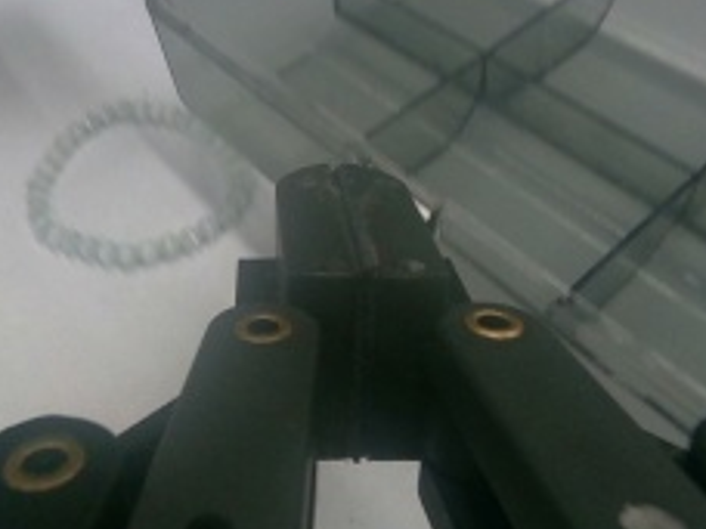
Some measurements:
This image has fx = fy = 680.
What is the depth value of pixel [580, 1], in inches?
Roughly 7.8in.

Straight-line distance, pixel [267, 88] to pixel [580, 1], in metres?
Roughly 0.108m.

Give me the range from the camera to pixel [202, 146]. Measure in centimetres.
Roughly 19.9cm.

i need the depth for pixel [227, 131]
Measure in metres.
Roughly 0.179m.

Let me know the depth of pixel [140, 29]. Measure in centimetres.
Roughly 23.3cm.

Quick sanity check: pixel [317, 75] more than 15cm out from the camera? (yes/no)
Yes.

